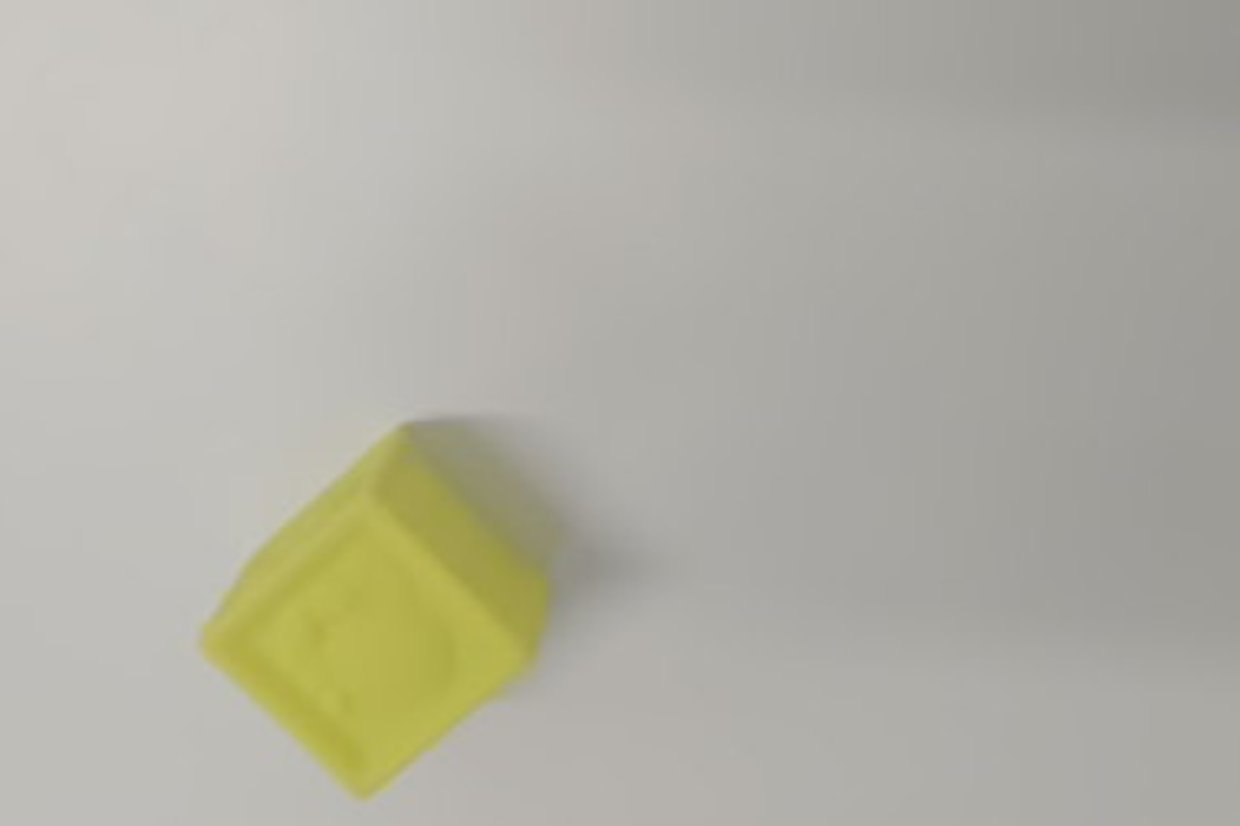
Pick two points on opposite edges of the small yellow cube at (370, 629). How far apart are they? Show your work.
Actual span ≈ 6.6 cm
Edge pixels: (278, 716), (487, 521)
Apparent span = sqrt((487 - 278)^2 + (716 - 521)^2) = 286 px
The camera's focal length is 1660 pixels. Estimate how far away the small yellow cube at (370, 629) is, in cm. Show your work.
Distance from the camera = focal length * actual span / apparent span = 1660 * 6.6 / 286 = 38.3 cm
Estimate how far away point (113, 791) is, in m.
0.433
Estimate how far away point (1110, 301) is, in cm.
39.6
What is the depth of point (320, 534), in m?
0.364
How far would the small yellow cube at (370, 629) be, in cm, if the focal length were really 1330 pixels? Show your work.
Distance from the camera = focal length * actual span / apparent span = 1330 * 6.6 / 286 = 30.7 cm
